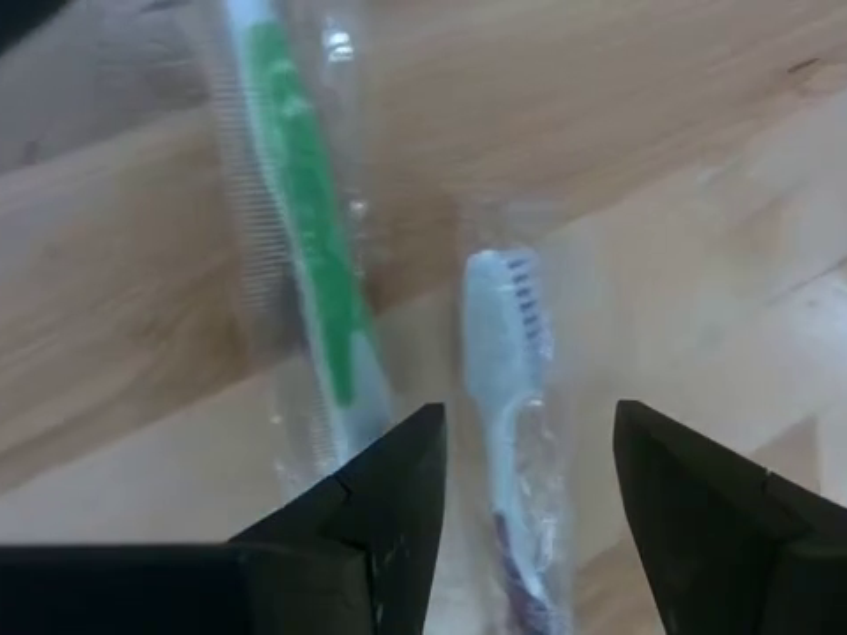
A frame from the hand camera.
1. In image coordinates where x increases rightward, what sign, negative or positive, does the horizontal displacement from the green toothbrush seen at x=314, y=249 to the white toothbrush seen at x=500, y=378 have?
Options: positive | negative
positive
2. Which way should a wrist camera swing, left or right, to re-center its view from the white toothbrush seen at x=500, y=378 to the green toothbrush seen at x=314, y=249?
Options: left | right
left
